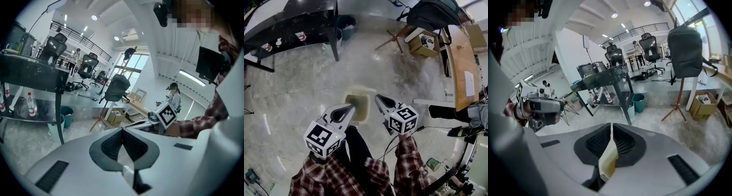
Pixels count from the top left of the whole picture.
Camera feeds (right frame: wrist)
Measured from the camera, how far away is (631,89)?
957 mm

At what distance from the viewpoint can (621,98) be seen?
2.015 feet

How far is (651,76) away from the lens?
4.565 feet

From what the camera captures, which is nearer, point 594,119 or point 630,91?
point 630,91

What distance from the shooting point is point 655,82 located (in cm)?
104.6

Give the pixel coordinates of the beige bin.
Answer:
(608, 160)

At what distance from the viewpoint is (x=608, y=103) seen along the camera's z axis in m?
0.935

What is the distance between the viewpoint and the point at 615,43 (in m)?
4.663

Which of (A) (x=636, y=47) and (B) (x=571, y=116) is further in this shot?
(A) (x=636, y=47)

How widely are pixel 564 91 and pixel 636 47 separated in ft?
18.774

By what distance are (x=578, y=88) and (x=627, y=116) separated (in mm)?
890

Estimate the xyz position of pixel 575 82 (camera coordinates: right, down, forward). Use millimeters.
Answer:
(-652, -250, 950)

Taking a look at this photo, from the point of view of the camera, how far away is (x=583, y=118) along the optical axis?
4.629 ft

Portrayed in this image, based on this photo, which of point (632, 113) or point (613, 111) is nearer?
point (632, 113)

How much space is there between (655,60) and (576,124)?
282.6 cm

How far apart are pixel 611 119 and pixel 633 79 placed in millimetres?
1337

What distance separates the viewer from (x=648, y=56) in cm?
129.1

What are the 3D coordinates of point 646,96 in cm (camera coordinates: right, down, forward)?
(62.9, 0.3, 92.9)
